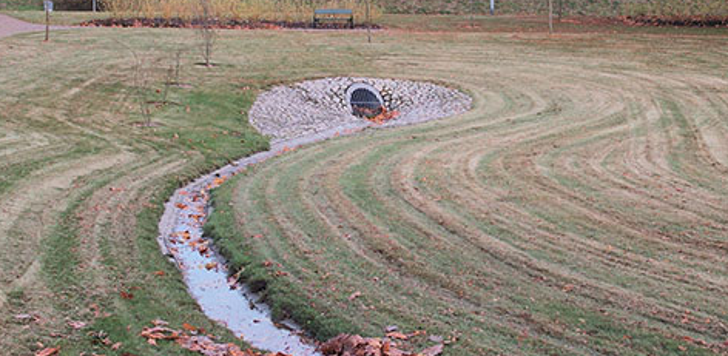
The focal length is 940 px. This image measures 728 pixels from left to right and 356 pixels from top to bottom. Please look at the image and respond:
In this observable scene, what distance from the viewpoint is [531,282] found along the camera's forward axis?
8.86 m

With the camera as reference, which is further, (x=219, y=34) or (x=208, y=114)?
(x=219, y=34)

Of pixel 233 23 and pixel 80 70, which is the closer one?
pixel 80 70

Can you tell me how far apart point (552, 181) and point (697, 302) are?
5223 millimetres

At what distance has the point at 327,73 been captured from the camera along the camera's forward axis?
77.1 ft

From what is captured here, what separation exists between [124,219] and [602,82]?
49.3 ft

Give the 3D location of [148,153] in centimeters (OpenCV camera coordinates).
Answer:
(-336, -39, 1531)

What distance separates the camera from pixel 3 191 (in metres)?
12.1

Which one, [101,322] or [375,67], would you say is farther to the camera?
[375,67]

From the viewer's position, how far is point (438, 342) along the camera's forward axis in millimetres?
7582

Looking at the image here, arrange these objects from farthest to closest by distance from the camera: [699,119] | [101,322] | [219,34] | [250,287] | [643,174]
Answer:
1. [219,34]
2. [699,119]
3. [643,174]
4. [250,287]
5. [101,322]

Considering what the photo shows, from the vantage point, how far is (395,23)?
1446 inches

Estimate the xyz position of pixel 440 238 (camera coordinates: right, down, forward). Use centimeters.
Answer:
(85, 67, 1046)

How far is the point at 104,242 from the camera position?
10.5 metres

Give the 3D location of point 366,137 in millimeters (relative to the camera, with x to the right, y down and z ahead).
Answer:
(51, -742, 17509)

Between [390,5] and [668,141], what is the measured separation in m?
29.1

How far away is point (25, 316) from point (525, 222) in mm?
5488

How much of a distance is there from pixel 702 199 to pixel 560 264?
3.44 meters

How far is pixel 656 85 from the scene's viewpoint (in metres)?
22.7

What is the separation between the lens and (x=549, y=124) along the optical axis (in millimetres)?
18118

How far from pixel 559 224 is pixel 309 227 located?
9.62ft

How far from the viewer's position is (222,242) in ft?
36.3

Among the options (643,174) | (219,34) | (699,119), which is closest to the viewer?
(643,174)
